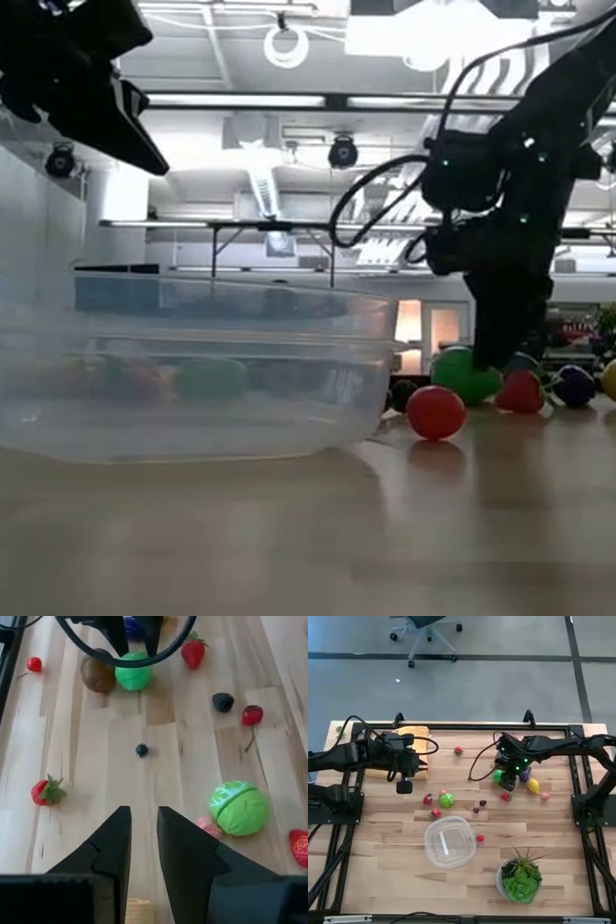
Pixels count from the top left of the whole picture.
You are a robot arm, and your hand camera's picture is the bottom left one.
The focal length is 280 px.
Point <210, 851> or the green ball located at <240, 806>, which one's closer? Point <210, 851>.
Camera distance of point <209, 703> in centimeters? 36 cm.
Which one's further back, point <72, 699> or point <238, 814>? Point <72, 699>.
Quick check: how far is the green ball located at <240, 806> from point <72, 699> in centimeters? 29 cm.
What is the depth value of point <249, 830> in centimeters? 26 cm.
